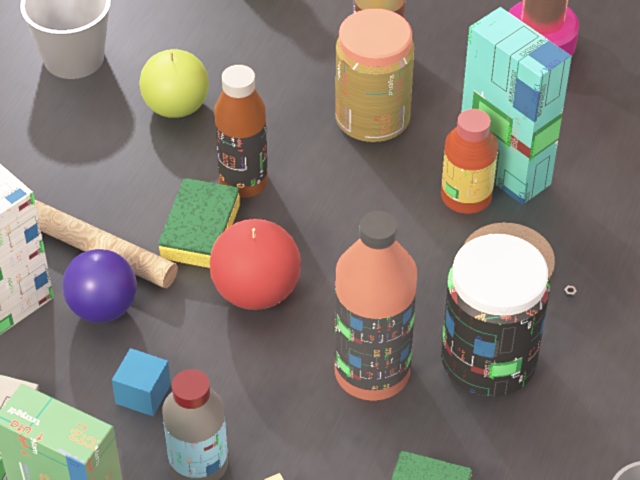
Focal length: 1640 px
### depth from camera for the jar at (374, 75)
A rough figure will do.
1.6 m

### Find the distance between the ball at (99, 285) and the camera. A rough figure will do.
1.5 m

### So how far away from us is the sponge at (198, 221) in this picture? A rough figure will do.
1.5 m

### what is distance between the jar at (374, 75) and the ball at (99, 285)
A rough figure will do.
0.3 m

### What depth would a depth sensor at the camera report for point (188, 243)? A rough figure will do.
1.5 m

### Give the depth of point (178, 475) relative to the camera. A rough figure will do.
1.4 m

